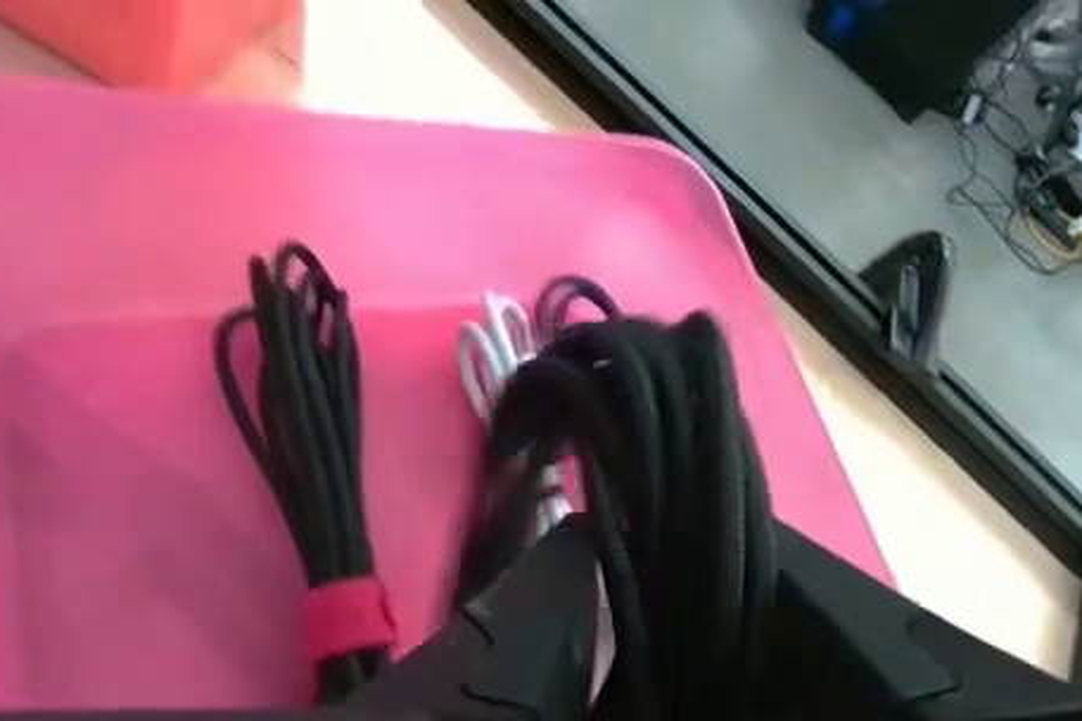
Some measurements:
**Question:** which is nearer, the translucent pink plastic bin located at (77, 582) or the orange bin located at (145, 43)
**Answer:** That would be the translucent pink plastic bin.

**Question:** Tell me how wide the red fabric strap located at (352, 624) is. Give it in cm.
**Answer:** 1.8cm wide.

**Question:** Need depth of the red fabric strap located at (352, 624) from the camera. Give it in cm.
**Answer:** The camera is 15.7cm from the red fabric strap located at (352, 624).

